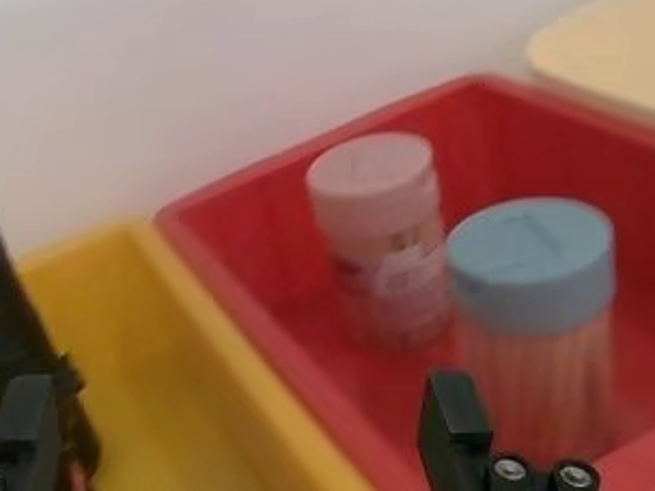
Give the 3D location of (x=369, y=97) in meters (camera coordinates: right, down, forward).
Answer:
(0.021, -0.080, 0.482)

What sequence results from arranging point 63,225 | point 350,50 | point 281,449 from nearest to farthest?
point 281,449 < point 63,225 < point 350,50

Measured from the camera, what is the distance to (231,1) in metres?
0.425

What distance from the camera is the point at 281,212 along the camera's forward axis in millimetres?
440

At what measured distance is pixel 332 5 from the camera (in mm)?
454

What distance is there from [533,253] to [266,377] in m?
0.097

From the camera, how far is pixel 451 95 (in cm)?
47.2

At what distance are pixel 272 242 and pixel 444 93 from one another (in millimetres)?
123

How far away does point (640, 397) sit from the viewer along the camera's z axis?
0.342 metres

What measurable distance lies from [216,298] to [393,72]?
0.201 metres

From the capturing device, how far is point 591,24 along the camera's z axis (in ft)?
1.649

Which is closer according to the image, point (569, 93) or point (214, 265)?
point (214, 265)

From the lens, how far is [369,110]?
48.4 centimetres

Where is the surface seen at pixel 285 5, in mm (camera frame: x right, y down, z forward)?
(-22, -120, 440)

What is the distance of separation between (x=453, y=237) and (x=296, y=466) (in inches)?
4.00

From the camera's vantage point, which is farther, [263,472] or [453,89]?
[453,89]

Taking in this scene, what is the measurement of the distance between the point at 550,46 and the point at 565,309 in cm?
25.1

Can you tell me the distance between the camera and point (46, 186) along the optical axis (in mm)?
400

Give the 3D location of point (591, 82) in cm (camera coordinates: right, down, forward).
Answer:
(14.1, -8.7, 49.4)

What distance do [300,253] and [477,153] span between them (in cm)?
10.8

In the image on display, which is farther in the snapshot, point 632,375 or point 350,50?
point 350,50

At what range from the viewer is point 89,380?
0.413 meters

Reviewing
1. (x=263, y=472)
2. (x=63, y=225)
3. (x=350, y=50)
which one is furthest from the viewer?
(x=350, y=50)
